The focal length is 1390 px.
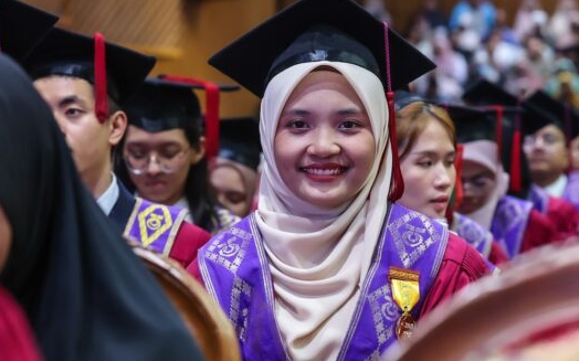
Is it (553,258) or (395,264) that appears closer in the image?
(553,258)

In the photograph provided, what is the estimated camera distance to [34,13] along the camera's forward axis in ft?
13.5

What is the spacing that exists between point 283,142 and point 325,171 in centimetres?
15

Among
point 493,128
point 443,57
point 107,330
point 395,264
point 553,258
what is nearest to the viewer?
point 553,258

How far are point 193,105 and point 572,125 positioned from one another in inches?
193

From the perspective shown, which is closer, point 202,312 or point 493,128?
point 202,312

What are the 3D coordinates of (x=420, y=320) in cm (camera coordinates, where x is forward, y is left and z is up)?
(384, -36, -39)

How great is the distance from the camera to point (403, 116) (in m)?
5.64

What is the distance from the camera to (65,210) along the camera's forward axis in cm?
220

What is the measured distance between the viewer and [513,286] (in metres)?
1.69

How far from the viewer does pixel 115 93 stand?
5.04m

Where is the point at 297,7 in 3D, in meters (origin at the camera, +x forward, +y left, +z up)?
(4.15, -0.02, 0.52)

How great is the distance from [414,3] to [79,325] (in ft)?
71.4

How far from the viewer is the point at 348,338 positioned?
3.82 meters

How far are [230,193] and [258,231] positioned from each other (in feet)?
12.2

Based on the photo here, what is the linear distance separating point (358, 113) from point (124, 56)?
3.91ft

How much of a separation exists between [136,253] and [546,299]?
103cm

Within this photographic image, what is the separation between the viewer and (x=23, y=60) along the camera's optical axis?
14.6 ft

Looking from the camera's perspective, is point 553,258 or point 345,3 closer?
point 553,258

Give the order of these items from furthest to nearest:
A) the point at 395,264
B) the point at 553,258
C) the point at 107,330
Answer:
the point at 395,264 > the point at 107,330 > the point at 553,258

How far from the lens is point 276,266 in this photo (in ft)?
13.0

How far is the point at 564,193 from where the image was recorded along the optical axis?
999 centimetres

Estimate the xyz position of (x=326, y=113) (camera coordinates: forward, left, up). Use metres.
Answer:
(4.05, -0.11, 0.20)
